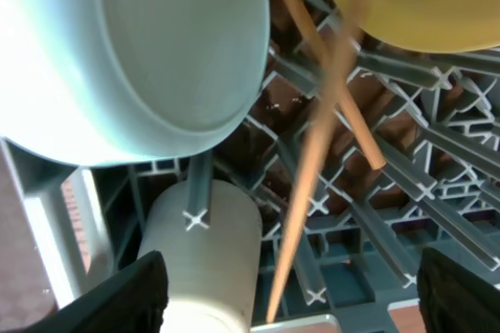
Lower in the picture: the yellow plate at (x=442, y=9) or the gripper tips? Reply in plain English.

In the picture, the gripper tips appear lower than the yellow plate at (x=442, y=9).

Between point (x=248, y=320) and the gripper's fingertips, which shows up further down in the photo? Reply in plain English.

Point (x=248, y=320) is further down in the photo.

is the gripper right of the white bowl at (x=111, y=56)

Yes.

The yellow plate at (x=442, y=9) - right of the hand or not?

Yes.

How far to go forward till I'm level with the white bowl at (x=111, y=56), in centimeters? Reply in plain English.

In the gripper's forward direction, the gap from the tips to the white bowl at (x=111, y=56) measures 1.6 centimeters.

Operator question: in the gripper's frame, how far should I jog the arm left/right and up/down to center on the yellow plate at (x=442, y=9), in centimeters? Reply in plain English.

To center the yellow plate at (x=442, y=9) on the tool axis, the gripper moves 5.4 centimeters to the right and 6.8 centimeters up.

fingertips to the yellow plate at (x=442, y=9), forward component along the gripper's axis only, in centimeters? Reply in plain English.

Along the gripper's pointing direction, the yellow plate at (x=442, y=9) lies ahead of the fingertips by 5.6 centimeters.

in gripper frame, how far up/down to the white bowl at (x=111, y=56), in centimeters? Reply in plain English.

In the tool frame, the vertical correction needed to align with the white bowl at (x=111, y=56) is 5.9 centimeters up.

